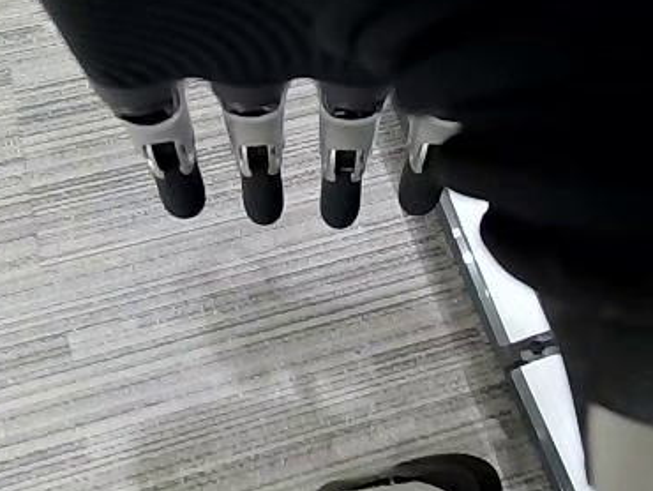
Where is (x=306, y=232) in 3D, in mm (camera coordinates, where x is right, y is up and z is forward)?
(-24, 15, 668)

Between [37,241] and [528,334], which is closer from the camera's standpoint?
[528,334]

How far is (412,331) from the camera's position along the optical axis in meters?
0.619

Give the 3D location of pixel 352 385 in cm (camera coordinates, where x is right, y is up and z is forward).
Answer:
(2.8, -15.4, 59.1)

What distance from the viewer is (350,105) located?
133 mm

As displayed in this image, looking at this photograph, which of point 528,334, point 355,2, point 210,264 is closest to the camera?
point 355,2

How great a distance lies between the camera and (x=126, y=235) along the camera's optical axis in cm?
65.9

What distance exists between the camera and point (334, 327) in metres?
0.619

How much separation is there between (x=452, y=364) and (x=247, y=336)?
23.1cm

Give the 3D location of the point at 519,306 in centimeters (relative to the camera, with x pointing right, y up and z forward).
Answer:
(16.8, -5.4, 47.6)

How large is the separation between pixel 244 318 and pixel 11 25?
1.768ft

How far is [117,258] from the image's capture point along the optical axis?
0.647 metres

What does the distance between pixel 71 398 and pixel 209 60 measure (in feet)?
1.928

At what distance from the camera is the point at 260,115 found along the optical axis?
0.147 m

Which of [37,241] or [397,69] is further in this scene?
[37,241]

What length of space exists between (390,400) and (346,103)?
19.70 inches

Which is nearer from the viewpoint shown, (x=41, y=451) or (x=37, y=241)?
(x=41, y=451)

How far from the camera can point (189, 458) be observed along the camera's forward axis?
556 millimetres

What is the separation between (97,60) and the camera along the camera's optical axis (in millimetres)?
82

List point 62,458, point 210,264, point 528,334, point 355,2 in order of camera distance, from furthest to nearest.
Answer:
point 210,264
point 62,458
point 528,334
point 355,2

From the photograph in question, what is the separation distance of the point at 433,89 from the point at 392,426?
21.82 inches

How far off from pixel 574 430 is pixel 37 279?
0.576 m

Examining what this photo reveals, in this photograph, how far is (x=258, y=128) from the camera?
6.28 inches
